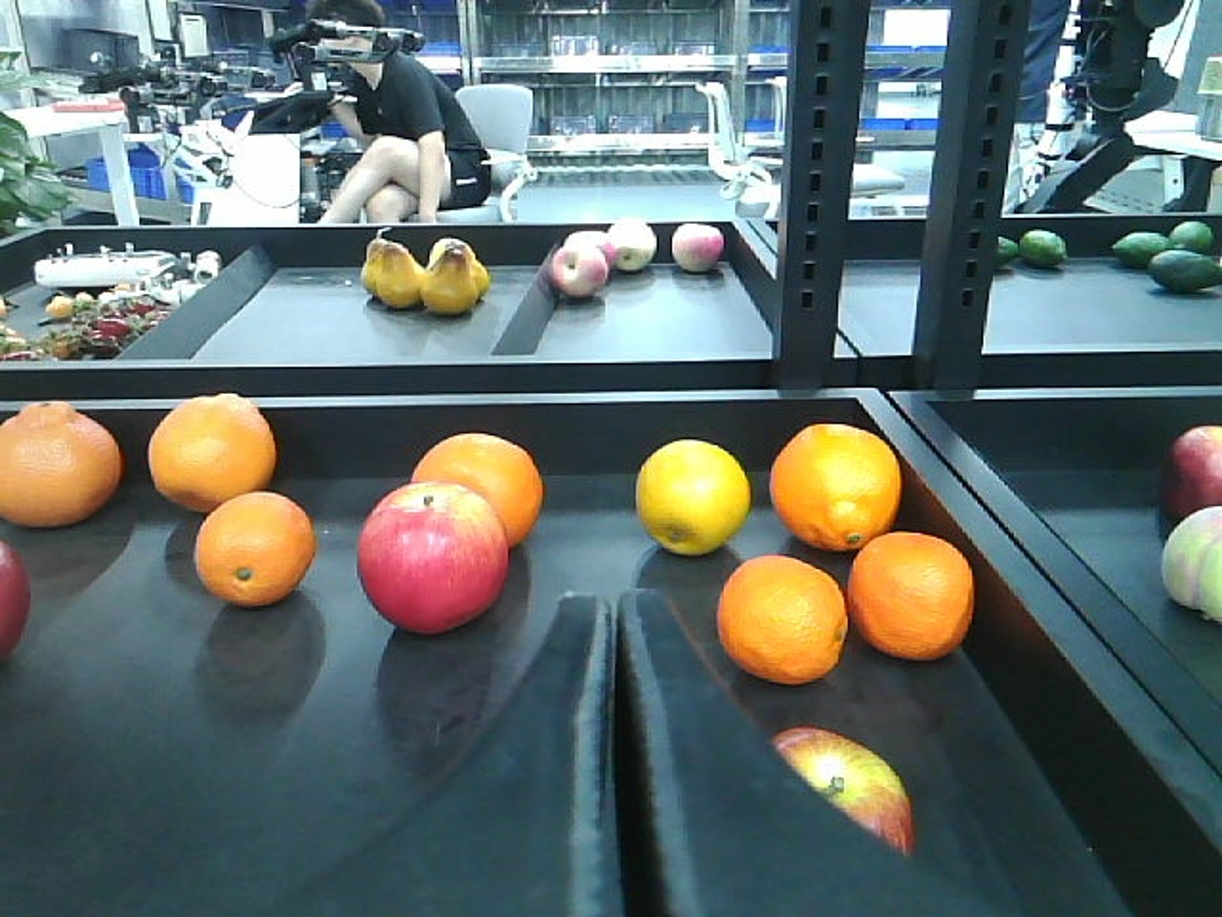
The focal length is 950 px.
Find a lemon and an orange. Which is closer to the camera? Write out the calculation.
Lemon: at (694, 488), depth ~ 66.7 cm
Orange: at (62, 459), depth ~ 74.1 cm
Depths: 66.7 < 74.1
Closer to the camera: lemon
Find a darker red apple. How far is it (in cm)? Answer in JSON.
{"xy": [1194, 457], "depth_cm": 71.6}
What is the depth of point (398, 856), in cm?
6.6
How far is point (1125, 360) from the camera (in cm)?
89.8
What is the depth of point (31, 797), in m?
0.489
